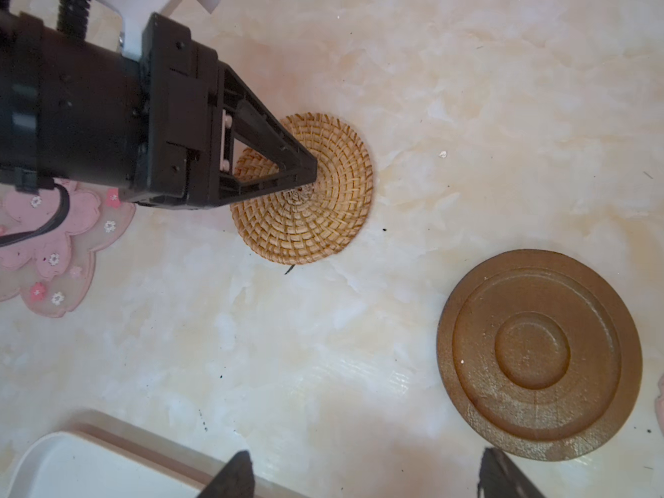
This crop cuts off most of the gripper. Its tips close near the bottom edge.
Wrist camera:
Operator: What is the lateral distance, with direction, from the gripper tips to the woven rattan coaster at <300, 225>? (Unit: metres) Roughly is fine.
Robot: Roughly 0.05m to the left.
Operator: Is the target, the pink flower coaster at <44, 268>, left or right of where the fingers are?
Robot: Confirmed: left.
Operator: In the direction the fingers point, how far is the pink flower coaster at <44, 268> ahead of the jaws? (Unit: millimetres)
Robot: 179mm ahead.
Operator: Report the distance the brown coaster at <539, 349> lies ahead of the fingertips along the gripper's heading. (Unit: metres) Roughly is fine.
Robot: It's 0.10m.
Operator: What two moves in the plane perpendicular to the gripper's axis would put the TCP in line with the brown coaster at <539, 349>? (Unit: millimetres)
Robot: Go 101mm to the right and 31mm down.
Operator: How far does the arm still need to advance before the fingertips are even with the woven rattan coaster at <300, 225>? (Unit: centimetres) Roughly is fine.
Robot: Something like 16cm.
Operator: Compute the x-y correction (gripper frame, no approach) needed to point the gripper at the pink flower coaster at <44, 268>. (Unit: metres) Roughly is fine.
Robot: Shift 0.26m to the left and 0.02m down.
